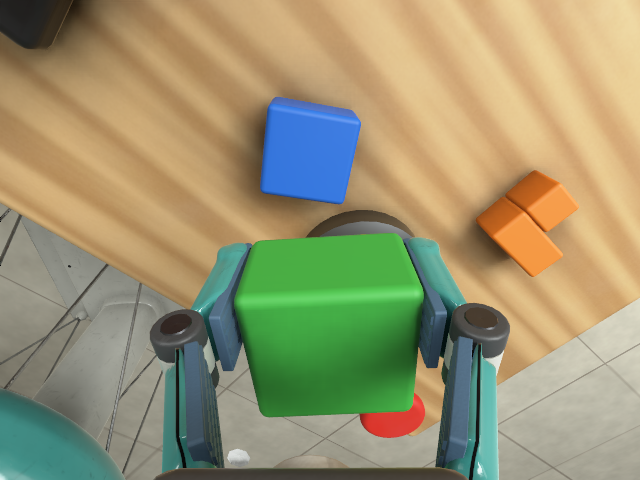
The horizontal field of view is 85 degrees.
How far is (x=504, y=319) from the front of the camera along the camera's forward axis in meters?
0.10

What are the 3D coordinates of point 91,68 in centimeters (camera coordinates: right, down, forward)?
(-15.4, -11.5, 23.4)

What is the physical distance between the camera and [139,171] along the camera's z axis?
26.9cm

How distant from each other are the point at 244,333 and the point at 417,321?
56 mm

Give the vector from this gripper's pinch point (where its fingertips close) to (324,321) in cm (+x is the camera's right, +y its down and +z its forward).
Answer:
(-0.2, 0.9, -2.6)

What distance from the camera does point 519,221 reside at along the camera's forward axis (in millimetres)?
262

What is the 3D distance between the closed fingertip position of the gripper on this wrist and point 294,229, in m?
0.17

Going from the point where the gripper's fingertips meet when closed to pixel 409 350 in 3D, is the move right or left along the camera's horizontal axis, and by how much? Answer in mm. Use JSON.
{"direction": "right", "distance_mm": 27}

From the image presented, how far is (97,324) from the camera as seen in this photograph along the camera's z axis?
91.9 cm

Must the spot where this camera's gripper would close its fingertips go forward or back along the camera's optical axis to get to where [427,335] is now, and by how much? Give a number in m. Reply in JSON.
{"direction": "back", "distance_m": 0.029}

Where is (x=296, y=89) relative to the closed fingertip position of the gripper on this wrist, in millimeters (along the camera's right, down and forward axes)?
(-20, -122, 109)

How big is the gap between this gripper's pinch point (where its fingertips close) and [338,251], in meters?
0.02

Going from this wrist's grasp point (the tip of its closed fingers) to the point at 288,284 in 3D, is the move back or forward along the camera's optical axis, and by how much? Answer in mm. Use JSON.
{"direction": "back", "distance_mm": 25}

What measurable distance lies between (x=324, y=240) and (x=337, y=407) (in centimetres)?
6.3

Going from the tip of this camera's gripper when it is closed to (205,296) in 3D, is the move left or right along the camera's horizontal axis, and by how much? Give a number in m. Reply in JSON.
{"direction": "left", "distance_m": 0.040}

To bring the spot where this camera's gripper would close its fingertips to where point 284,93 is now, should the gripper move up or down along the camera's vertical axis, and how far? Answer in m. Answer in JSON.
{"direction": "up", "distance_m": 0.120}

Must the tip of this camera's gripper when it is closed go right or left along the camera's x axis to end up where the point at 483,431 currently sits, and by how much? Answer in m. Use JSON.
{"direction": "right", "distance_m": 0.032}

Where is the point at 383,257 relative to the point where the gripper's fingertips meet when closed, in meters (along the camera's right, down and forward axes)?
(0.019, -0.010, -0.015)

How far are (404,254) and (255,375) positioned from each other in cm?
6.7

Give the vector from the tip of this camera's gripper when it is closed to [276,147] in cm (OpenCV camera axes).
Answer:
(-3.1, -7.6, 8.9)
